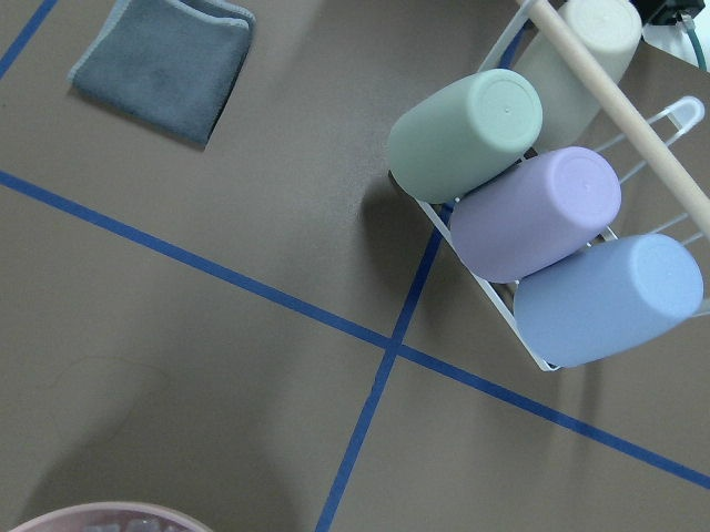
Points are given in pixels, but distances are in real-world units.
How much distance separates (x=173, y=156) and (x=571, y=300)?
13.13 inches

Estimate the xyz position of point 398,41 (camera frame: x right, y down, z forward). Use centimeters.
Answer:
(4.1, -21.4, 49.3)

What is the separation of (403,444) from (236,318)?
16.8 cm

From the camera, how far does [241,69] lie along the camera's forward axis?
1.512 feet

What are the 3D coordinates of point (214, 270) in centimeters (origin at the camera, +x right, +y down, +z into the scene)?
(-11.6, 0.5, 42.0)

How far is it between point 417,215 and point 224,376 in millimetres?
212

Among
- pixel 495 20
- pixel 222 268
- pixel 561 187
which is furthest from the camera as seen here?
pixel 495 20

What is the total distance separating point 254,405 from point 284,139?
0.228 m

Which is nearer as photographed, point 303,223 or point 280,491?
point 280,491

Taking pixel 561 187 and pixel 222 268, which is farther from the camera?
pixel 222 268

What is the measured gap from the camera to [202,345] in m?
0.406

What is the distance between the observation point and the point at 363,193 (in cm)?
45.3

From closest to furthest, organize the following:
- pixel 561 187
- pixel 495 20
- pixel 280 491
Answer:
pixel 561 187
pixel 280 491
pixel 495 20

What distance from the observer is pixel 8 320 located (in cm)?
39.0

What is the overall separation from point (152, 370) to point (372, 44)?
35.1cm

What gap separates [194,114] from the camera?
0.435m

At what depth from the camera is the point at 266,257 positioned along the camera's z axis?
0.429 m

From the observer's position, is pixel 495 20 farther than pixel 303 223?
Yes

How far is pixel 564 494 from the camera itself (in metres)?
0.419

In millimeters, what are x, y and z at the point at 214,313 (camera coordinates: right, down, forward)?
(-114, 39, 413)

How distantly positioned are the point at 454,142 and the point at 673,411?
1.064 ft

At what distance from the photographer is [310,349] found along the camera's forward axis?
0.417 metres

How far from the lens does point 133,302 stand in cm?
40.6
